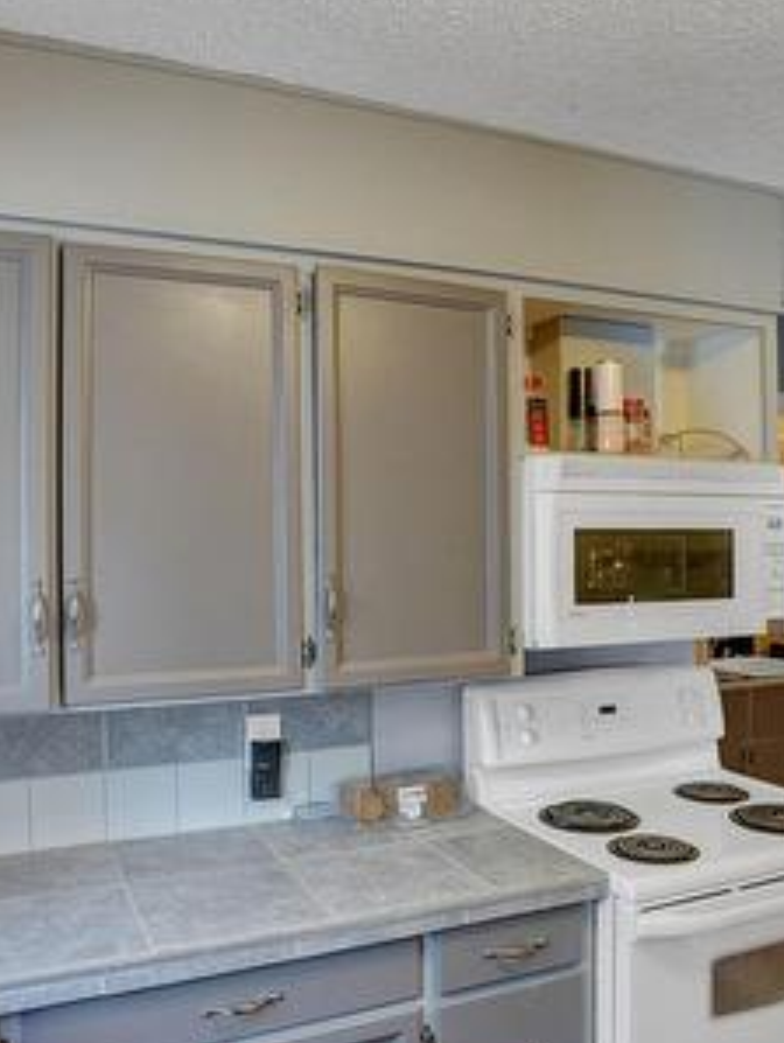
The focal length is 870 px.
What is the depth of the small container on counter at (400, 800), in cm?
188.3
